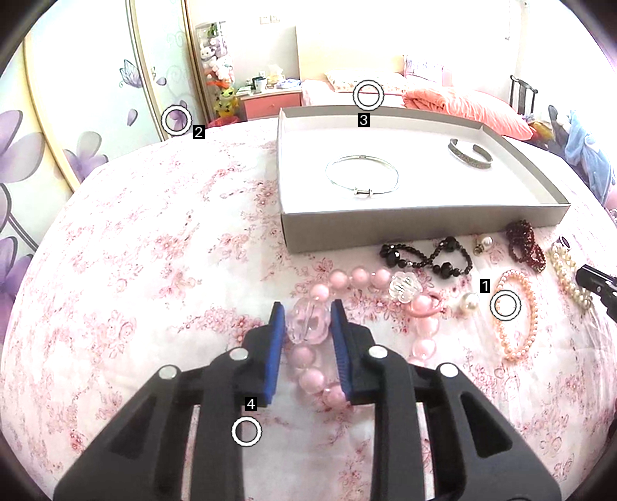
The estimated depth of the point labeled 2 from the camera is 125.4 centimetres.
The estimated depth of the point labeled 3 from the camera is 133.5 centimetres.
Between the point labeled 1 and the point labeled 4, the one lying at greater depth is the point labeled 1.
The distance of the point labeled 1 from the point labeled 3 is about 167.1 centimetres.
